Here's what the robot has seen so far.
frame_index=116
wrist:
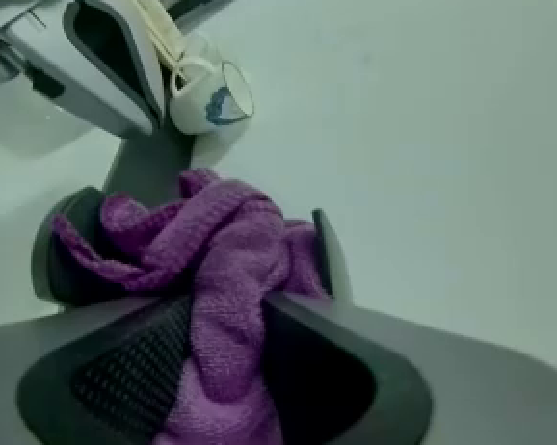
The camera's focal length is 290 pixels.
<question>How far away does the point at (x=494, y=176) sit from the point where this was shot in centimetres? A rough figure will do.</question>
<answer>The camera is 20 cm from the point at (x=494, y=176).</answer>
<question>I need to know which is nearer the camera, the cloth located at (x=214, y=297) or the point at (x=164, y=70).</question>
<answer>The cloth located at (x=214, y=297), it seems.</answer>
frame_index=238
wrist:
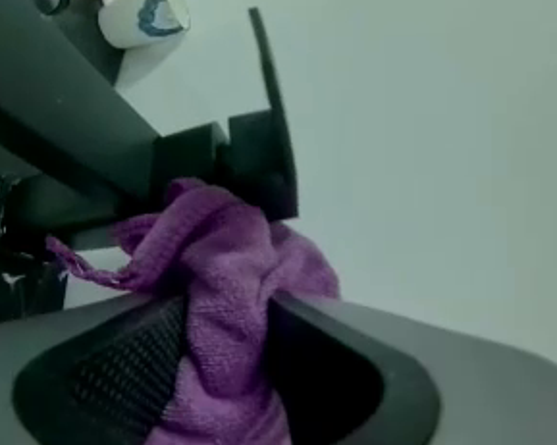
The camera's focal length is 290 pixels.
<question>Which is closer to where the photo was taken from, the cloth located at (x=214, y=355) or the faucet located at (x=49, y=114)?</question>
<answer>The faucet is closer to the camera.</answer>
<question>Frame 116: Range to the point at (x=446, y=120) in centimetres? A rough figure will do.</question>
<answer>Roughly 24 cm.</answer>
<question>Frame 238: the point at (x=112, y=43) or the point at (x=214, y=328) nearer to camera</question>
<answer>The point at (x=214, y=328) sits closer.</answer>
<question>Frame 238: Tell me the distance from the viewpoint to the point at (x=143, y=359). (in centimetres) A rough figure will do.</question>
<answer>I'd say 8 cm.</answer>
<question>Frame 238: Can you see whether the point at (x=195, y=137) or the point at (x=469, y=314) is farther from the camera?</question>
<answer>the point at (x=469, y=314)</answer>
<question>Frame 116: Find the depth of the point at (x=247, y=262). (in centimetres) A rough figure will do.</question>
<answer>It's 11 cm away.</answer>
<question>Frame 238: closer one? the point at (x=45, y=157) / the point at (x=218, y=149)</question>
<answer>the point at (x=45, y=157)</answer>
